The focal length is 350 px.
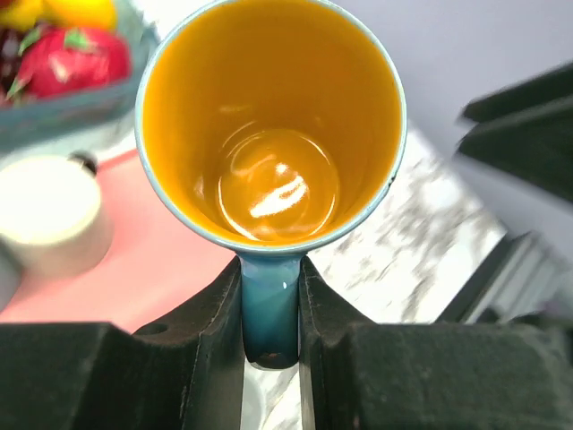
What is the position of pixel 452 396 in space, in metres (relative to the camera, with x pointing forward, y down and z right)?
(0.030, 0.015, 0.014)

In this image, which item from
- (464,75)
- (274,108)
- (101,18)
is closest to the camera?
(274,108)

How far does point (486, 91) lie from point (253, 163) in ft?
1.87

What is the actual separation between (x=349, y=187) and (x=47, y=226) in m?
0.25

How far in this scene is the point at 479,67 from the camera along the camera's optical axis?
1.866 feet

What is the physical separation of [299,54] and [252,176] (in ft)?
0.19

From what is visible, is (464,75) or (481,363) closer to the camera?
(481,363)

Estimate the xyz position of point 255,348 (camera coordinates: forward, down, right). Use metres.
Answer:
(0.120, 0.044, -0.011)

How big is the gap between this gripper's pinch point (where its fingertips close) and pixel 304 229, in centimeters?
2.1

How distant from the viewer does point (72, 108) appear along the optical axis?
0.34 m

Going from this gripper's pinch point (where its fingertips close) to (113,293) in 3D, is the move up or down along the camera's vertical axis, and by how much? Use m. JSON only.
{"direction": "down", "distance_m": 0.056}

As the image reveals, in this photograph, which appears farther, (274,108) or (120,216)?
(120,216)

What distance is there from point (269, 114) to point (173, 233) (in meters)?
0.28

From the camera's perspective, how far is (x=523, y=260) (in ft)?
1.97

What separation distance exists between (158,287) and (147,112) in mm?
298

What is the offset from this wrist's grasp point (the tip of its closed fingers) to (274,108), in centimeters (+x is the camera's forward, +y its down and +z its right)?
(0.6, -6.8, 0.0)

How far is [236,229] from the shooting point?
6.21 inches

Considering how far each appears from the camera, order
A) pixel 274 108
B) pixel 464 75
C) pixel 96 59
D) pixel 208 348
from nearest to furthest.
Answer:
pixel 208 348
pixel 274 108
pixel 96 59
pixel 464 75

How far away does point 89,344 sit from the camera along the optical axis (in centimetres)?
3.3

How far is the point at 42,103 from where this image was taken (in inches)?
12.60

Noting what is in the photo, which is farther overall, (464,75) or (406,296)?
(464,75)

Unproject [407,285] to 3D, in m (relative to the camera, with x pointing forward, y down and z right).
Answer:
(0.491, 0.093, 0.167)

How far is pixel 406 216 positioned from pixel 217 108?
459 mm

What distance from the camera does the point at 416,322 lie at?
482 millimetres

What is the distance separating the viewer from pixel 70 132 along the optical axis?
0.41m

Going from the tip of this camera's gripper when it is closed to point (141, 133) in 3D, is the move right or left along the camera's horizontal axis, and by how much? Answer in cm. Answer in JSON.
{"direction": "left", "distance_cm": 3.7}

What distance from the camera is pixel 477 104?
0.741 feet
